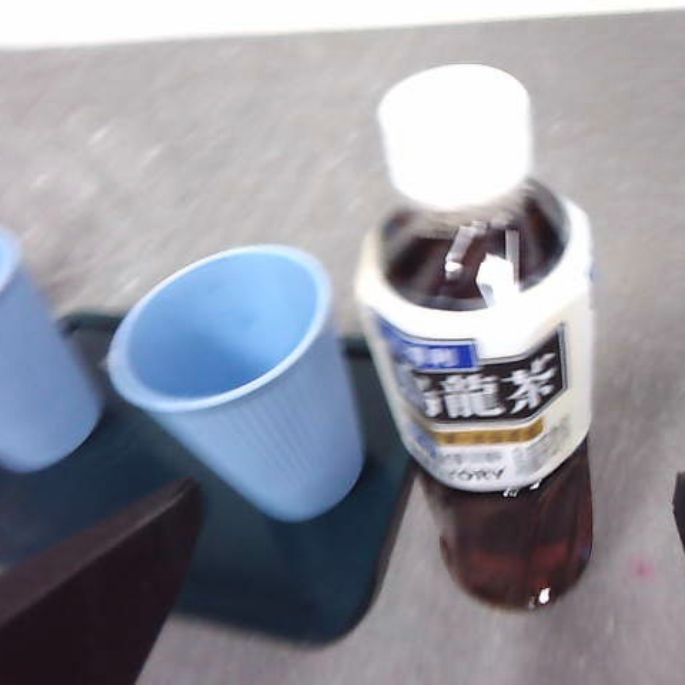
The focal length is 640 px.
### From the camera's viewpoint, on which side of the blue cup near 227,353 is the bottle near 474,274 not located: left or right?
Left

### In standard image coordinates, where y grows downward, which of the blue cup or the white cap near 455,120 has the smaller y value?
The white cap

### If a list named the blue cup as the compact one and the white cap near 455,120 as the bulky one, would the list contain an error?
Yes

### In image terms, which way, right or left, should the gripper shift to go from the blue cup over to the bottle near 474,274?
Right

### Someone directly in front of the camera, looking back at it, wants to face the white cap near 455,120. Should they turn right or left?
Left

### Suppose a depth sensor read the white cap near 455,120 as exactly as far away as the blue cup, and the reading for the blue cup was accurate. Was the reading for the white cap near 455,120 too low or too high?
Too high

